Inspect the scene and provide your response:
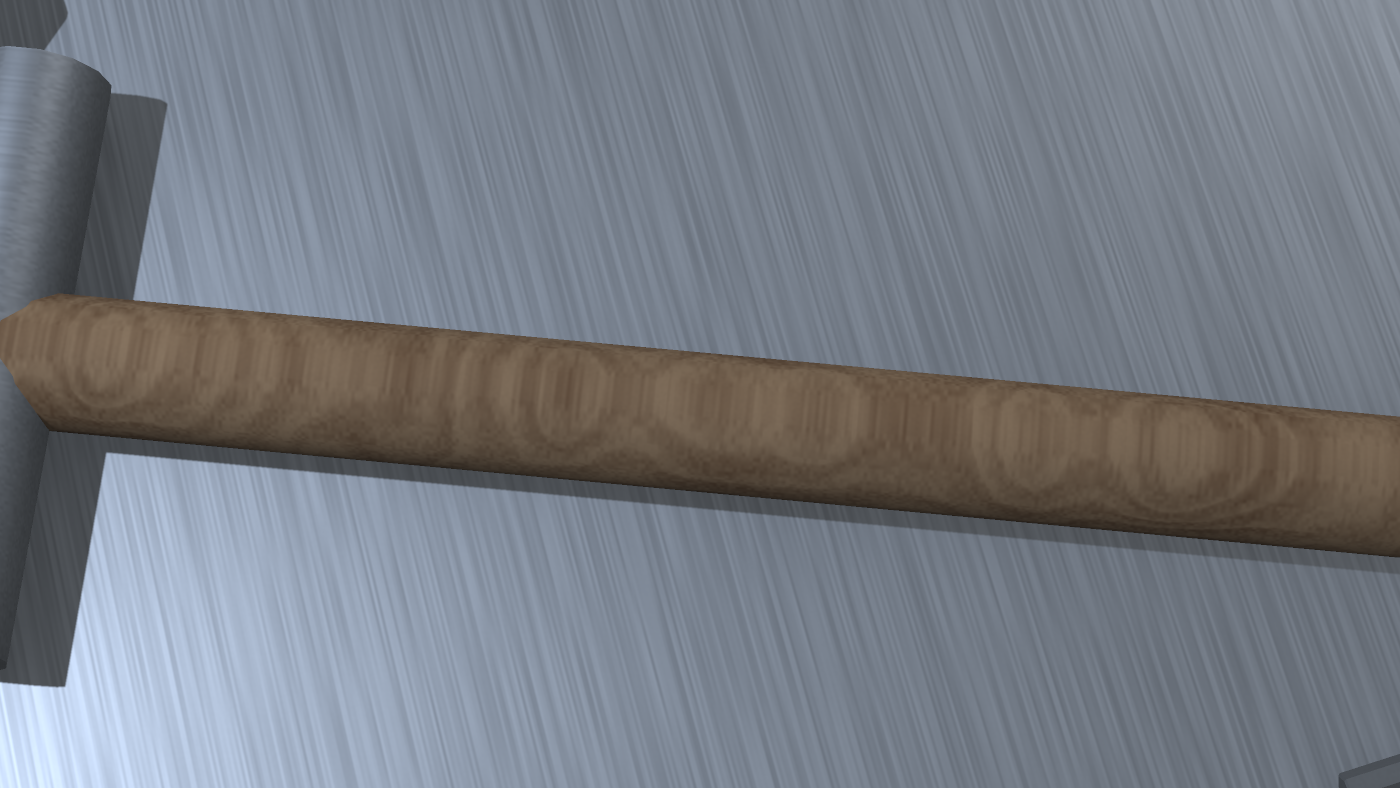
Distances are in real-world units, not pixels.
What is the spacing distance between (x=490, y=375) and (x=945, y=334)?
0.09m

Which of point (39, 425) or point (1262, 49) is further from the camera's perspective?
point (1262, 49)

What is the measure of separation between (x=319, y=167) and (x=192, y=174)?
24 millimetres

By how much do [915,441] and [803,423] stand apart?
20 millimetres

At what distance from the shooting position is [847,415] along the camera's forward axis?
0.48 m

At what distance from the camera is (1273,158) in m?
0.52

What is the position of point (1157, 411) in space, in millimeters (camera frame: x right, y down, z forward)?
(80, 3, 478)

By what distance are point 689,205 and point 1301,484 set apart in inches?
4.92

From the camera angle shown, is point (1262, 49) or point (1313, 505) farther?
point (1262, 49)

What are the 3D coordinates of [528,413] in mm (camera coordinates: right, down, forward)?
(-30, 3, 478)

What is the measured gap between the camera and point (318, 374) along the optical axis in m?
0.48

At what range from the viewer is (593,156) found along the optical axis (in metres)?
0.52

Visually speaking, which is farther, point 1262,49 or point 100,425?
point 1262,49

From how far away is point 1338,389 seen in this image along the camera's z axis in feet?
1.65

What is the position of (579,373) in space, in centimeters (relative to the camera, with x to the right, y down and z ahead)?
(-2.1, -0.4, 47.9)

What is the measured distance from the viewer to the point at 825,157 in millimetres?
519

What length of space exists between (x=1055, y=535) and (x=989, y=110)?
84 mm

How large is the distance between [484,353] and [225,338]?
0.05 metres

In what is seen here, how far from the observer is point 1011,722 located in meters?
0.48

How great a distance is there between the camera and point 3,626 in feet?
1.56

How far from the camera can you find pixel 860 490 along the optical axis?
47.9 cm
